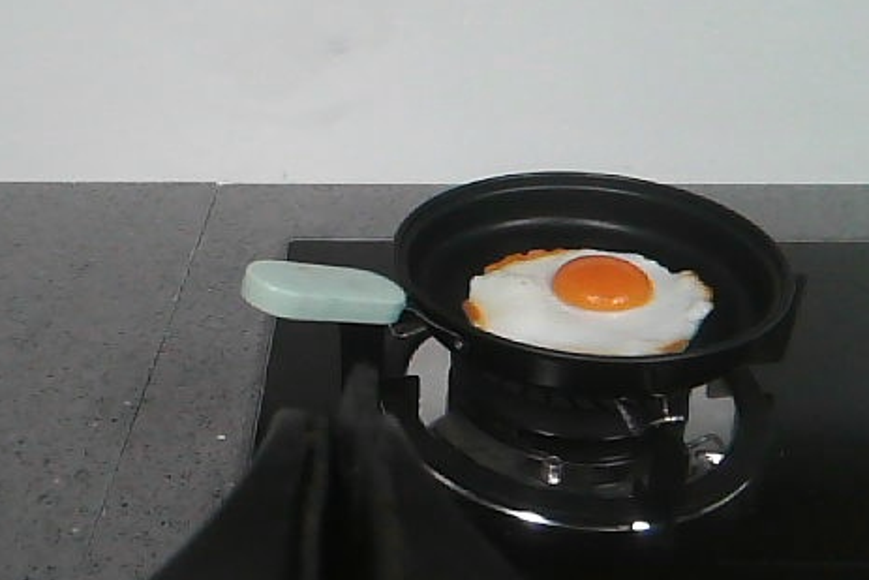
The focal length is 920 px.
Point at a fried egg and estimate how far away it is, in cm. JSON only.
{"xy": [571, 299], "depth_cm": 39.2}
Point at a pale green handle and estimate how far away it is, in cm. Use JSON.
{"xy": [288, 290], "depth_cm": 32.1}
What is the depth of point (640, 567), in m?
0.36
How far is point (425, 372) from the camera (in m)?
0.45
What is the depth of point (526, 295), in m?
0.40
